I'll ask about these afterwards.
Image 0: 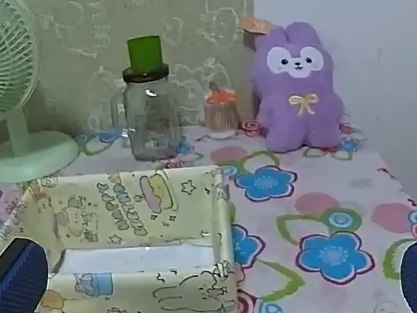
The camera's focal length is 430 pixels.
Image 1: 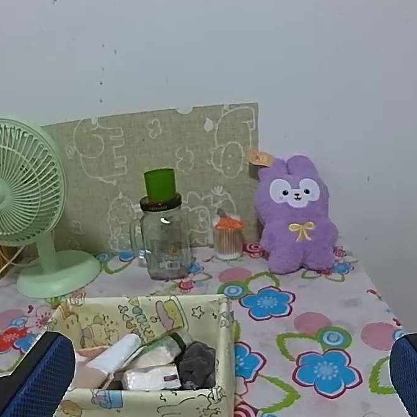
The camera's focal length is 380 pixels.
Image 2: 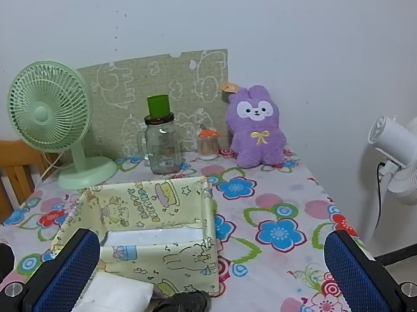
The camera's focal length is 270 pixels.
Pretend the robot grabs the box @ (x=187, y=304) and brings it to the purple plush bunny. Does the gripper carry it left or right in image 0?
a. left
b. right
b
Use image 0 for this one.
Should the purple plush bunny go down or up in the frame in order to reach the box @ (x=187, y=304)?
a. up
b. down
b
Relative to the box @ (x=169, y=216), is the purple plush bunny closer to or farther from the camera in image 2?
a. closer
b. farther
b
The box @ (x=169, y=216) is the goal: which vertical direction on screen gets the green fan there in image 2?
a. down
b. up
a
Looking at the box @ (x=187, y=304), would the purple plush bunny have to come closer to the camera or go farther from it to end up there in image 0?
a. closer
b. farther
a
